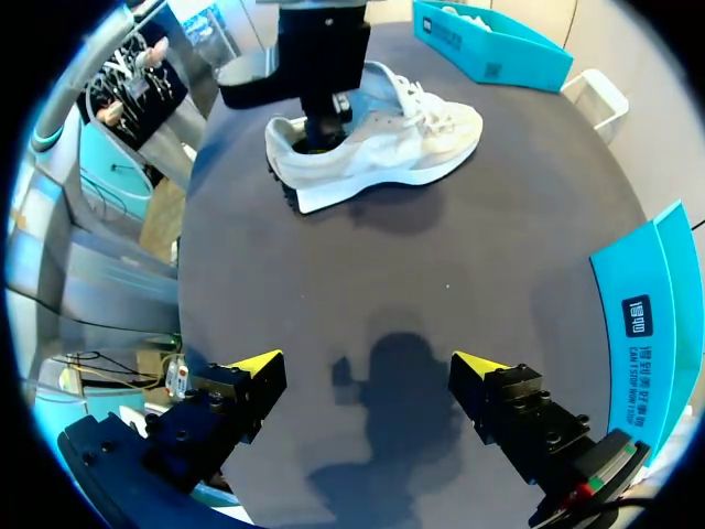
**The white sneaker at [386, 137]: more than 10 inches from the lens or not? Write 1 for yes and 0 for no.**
0

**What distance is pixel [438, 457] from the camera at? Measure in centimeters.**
About 20.1 centimeters.

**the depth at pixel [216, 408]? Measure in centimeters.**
It's roughly 5.4 centimeters from the lens.

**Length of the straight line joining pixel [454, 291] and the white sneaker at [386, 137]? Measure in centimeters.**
I get 18.3 centimeters.

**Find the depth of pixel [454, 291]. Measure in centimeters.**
Around 24.7 centimeters.

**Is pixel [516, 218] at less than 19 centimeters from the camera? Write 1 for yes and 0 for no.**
0

